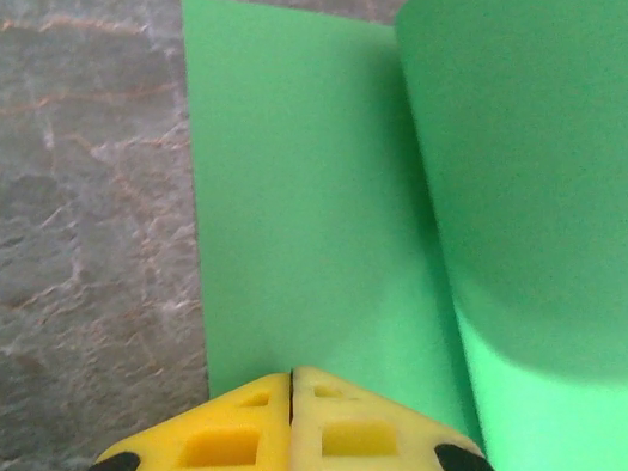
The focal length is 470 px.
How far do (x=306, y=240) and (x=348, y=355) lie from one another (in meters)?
0.027

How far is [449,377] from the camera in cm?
11.7

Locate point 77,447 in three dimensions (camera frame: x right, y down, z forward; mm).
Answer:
(-40, 36, 79)

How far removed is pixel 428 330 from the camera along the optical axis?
0.376ft

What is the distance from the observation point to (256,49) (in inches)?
3.74

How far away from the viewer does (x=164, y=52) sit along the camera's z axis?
0.282 ft

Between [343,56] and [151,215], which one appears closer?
[151,215]

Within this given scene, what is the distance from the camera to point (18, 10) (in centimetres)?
7.3

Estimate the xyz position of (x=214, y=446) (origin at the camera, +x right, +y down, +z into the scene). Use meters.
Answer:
(-0.016, 0.033, 0.074)

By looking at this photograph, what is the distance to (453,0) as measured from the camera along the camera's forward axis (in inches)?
3.09

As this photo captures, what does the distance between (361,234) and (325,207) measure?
1.1 centimetres

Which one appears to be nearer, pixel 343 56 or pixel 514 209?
pixel 514 209

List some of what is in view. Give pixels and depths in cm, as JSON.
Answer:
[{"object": "thin bright green paper sheet", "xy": [312, 208], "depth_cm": 10.1}]

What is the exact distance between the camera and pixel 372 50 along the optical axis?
11.0 centimetres

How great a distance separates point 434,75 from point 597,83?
0.090 feet

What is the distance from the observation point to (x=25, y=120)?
7.4cm
